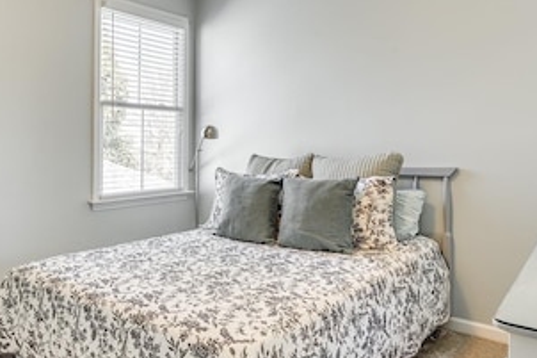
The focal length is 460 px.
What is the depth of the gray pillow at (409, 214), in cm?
269.5
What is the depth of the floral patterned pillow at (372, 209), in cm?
250.6
